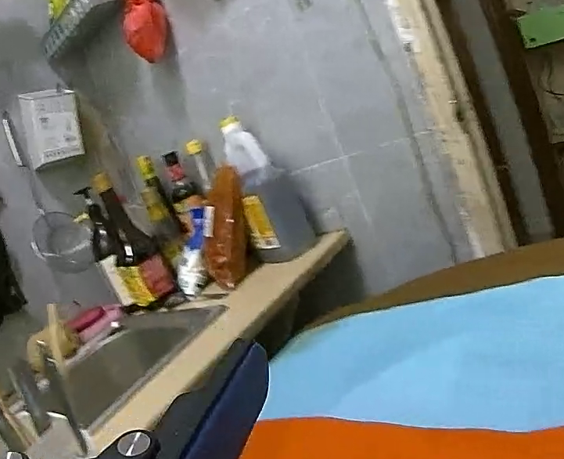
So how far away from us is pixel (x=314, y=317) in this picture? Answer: Roughly 95.3 cm from the viewpoint.
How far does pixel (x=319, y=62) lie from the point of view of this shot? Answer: 72.7 cm, roughly.
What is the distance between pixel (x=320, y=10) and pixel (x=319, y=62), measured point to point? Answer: I get 8.3 cm.
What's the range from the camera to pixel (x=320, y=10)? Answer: It's roughly 69.0 cm from the lens.
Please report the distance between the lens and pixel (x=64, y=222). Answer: Pixel (x=64, y=222) sits about 97.8 cm away.
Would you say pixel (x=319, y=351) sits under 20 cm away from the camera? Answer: No.
